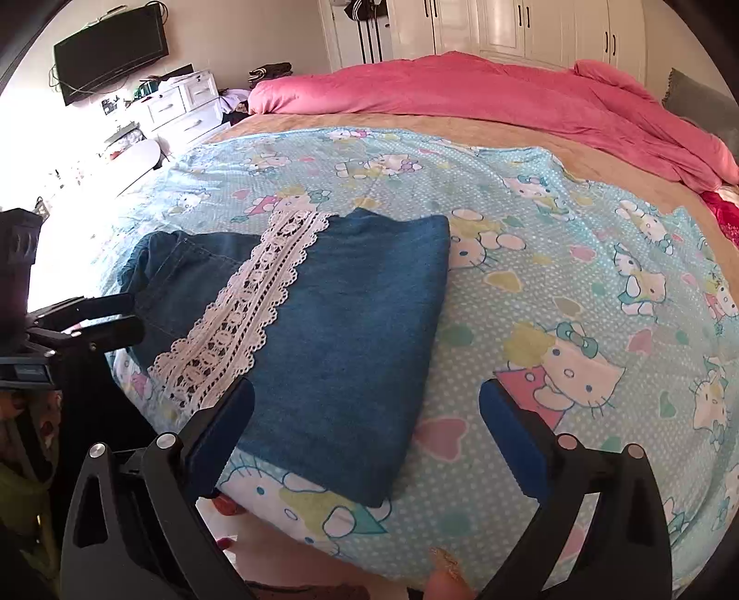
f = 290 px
Of pixel (x=240, y=143) and pixel (x=159, y=475), which is a longer way from the camera? Return JSON. Answer: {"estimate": "pixel (x=240, y=143)"}
Of pixel (x=223, y=502) and the big pink blanket seen at (x=485, y=93), which is a longer way from the camera? Return JSON. Answer: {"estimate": "big pink blanket seen at (x=485, y=93)"}
Of pixel (x=323, y=386) and pixel (x=454, y=322), which is a longer way from the camera? Return JSON. Answer: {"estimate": "pixel (x=454, y=322)"}
Of pixel (x=571, y=187) and pixel (x=291, y=269), which is a longer way from the camera? Return JSON. Answer: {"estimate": "pixel (x=571, y=187)"}
